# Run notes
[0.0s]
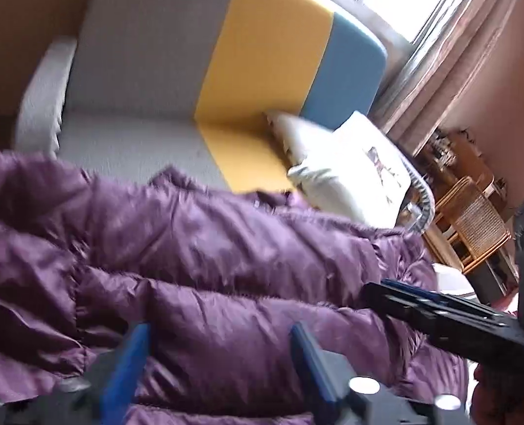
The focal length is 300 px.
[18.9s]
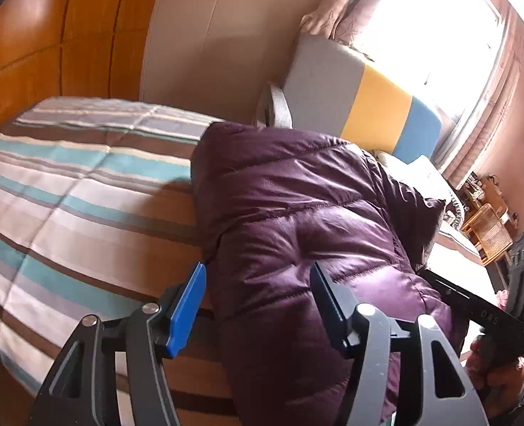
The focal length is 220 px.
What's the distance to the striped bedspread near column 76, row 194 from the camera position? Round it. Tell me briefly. Around 21 centimetres.
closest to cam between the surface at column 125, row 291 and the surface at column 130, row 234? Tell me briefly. Closer: the surface at column 125, row 291
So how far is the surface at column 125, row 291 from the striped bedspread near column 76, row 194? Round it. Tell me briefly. 16 centimetres or so.
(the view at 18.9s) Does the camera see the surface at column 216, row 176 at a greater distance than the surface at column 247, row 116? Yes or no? no
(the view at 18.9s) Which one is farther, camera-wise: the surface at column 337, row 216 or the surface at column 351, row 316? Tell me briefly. The surface at column 337, row 216, it's more distant.
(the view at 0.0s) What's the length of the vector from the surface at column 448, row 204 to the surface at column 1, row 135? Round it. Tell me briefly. Just about 203 centimetres.
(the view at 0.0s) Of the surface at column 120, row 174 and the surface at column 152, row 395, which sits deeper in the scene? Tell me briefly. The surface at column 120, row 174 is further.
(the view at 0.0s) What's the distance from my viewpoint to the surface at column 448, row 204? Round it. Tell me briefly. Its depth is about 141 centimetres.
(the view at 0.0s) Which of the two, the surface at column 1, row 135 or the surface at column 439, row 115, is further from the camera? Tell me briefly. It's the surface at column 439, row 115.
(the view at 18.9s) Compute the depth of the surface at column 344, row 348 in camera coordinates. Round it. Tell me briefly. That's 6 centimetres.
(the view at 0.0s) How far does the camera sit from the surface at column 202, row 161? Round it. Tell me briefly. 70 centimetres.
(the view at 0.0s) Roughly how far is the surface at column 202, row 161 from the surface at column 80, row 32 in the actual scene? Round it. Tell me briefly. Approximately 47 centimetres.
